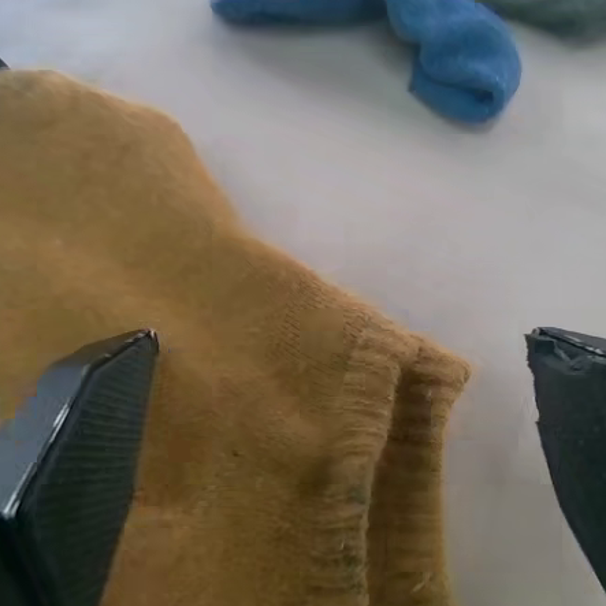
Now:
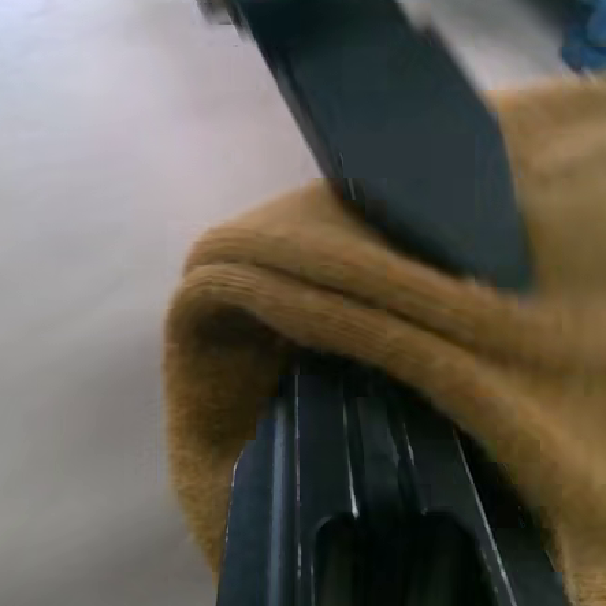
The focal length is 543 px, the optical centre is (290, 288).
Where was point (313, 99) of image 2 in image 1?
moved
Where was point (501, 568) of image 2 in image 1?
on the gripper
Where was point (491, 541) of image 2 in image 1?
on the gripper
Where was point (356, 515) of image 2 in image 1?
out of view
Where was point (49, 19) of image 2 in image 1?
out of view
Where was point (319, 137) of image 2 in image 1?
moved
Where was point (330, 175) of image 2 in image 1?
moved
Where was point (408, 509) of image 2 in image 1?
out of view
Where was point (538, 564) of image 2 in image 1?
on the gripper
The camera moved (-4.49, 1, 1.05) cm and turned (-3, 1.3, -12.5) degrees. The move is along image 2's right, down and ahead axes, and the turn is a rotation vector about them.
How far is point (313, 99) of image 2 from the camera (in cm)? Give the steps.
Same point in image 1: it moved, so can't triangulate
Depth by eye ≈ 8.6 cm
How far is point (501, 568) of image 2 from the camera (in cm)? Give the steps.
Same point in image 1: it moves with the camera, so can't triangulate
Depth by eye ≈ 5.2 cm
